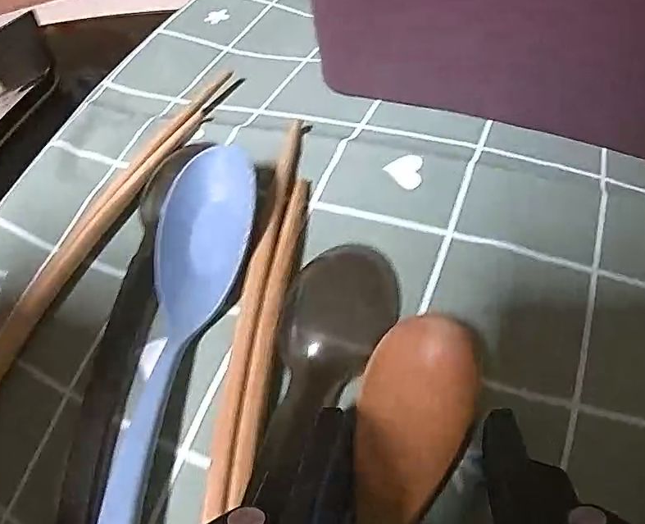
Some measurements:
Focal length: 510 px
camera range to the surface at 507,14 (cm) ... 15.6
blue spoon position in the image ... 199,237
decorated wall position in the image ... no decorated wall in view
deeper object, the brown wooden spoon vs the surface at 180,202 ... surface at 180,202
pixel of the grey spoon ... 338,302
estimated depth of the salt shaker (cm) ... not in this picture
